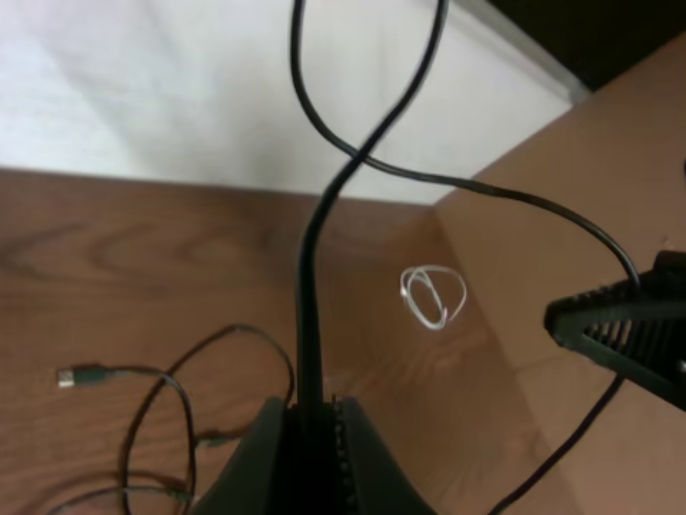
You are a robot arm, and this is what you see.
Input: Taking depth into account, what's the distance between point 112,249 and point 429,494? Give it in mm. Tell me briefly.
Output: roughly 541 millimetres
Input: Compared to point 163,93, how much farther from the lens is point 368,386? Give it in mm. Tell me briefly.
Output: Looks like 221 millimetres.
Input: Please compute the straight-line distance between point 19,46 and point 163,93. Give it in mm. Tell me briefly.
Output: 134 millimetres or so.
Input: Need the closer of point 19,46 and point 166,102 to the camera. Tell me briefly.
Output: Point 19,46, it seems.
